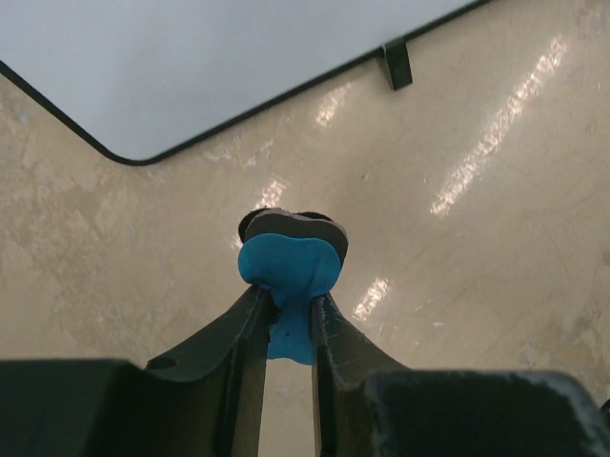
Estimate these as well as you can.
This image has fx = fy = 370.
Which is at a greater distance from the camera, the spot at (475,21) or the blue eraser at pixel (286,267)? When the spot at (475,21) and the blue eraser at pixel (286,267) are compared by camera distance, the farther is the spot at (475,21).
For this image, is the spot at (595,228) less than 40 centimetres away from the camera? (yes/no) yes
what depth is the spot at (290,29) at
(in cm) The spot at (290,29) appears at a camera distance of 21.0 centimetres.
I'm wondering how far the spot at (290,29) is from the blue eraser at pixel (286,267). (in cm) The straight-line distance between the blue eraser at pixel (286,267) and the spot at (290,29) is 15.1 centimetres.
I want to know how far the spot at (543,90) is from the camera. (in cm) The spot at (543,90) appears at a camera distance of 24.9 centimetres.
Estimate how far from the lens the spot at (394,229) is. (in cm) The range from the camera to the spot at (394,229) is 27.2 centimetres.
